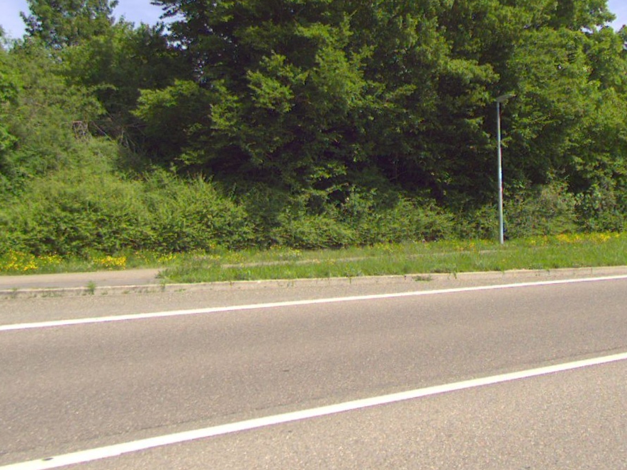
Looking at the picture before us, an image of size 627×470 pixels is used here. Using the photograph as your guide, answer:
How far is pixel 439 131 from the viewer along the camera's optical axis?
68.7ft

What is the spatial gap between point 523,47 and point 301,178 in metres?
7.63

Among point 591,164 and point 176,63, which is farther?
point 591,164

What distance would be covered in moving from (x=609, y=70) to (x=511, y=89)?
12.1 metres

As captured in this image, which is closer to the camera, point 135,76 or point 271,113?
point 271,113

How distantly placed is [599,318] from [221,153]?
1176cm

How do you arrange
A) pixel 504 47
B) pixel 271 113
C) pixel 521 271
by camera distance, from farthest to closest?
pixel 504 47, pixel 271 113, pixel 521 271

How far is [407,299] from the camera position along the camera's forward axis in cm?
904

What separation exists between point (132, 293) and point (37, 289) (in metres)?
1.32

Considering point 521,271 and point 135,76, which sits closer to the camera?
point 521,271

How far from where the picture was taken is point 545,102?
21.7 meters

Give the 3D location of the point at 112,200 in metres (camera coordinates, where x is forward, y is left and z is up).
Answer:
(14.73, 4.31, 0.71)

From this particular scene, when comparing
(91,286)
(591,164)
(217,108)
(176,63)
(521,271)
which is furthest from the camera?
(591,164)

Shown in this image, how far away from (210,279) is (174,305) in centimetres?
218

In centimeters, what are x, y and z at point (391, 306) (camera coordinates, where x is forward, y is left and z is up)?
(839, -92, -81)

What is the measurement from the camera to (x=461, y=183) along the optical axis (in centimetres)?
2240

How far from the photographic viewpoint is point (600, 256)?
1395 centimetres

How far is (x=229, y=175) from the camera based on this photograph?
17622mm

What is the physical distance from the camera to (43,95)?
17.4 metres

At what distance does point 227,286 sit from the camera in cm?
1023

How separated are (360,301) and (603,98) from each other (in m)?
20.9

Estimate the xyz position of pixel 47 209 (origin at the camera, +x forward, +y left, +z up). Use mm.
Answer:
(13859, 5369, 481)

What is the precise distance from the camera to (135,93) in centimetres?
1953
